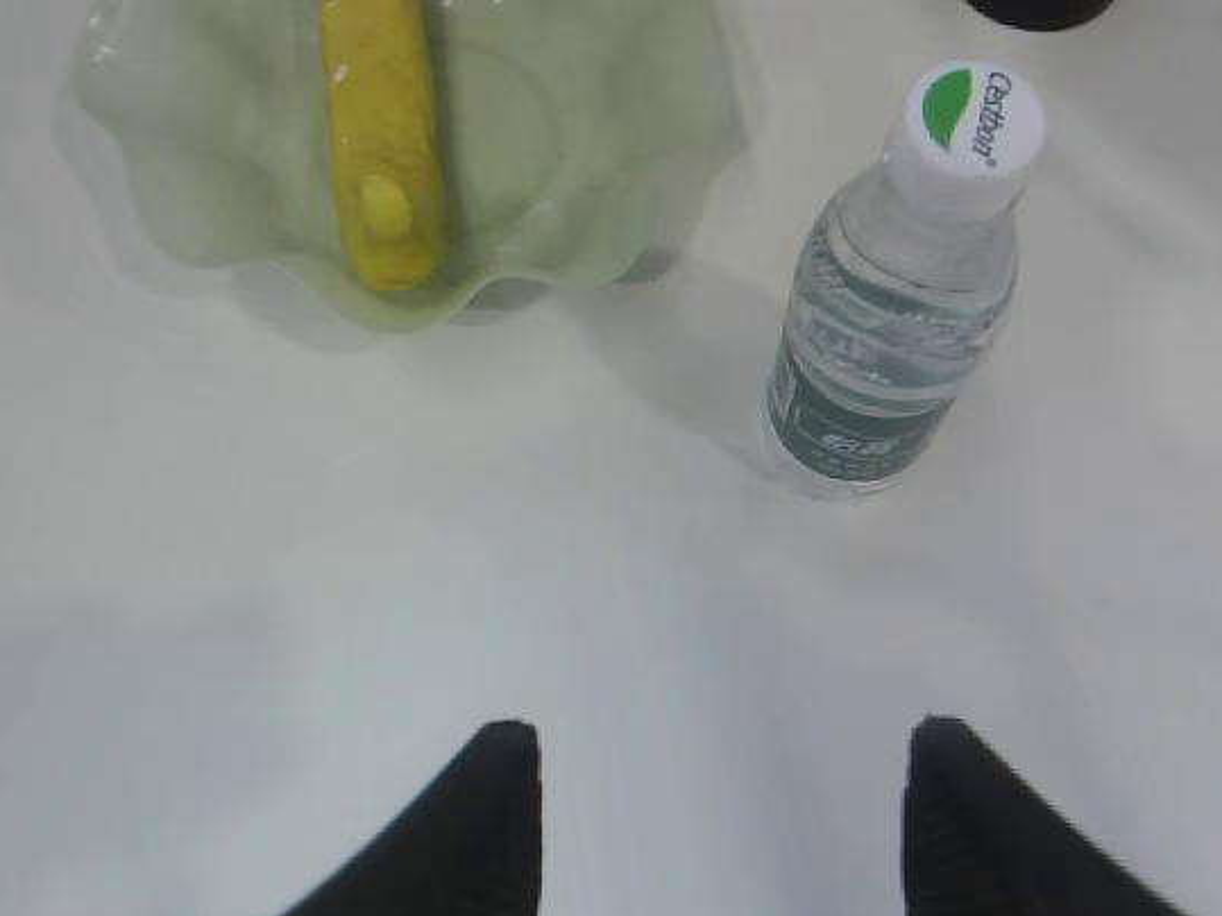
A gripper closing on the bottle at <907, 261> needs an opening of about 5.4 cm.
